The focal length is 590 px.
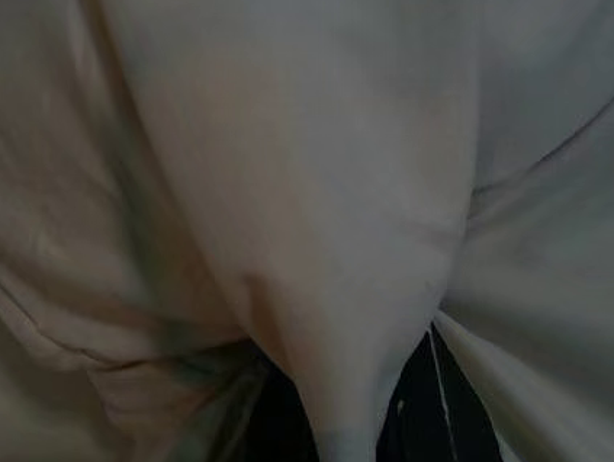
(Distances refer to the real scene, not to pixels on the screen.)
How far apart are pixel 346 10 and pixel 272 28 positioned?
11 millimetres

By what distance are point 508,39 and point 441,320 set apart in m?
0.04

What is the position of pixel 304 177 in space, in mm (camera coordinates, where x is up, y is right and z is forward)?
(6, 0, 69)

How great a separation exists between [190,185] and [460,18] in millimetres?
44

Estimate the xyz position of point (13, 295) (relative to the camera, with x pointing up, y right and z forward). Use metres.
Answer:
(-0.012, -0.055, 0.110)

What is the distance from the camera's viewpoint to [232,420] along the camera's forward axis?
0.09 metres

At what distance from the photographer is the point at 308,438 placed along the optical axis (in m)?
0.07

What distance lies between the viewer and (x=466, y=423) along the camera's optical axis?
6.9cm

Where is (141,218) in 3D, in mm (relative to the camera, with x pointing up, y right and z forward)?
(2, -25, 91)

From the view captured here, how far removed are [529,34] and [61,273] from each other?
0.09m

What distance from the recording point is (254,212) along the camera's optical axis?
6.8 cm

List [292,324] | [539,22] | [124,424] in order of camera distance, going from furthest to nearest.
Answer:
[124,424], [539,22], [292,324]

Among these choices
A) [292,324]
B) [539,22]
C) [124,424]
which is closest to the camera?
[292,324]

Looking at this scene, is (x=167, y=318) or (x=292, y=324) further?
(x=167, y=318)

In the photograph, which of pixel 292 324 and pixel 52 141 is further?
pixel 52 141

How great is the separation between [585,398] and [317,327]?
0.183ft

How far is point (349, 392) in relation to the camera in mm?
65

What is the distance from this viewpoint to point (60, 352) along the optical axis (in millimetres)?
111

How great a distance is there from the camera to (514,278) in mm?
98

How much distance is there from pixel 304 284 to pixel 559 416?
53 mm

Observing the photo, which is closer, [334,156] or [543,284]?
[334,156]

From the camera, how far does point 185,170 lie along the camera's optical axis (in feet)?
0.24

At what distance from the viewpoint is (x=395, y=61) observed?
78 mm
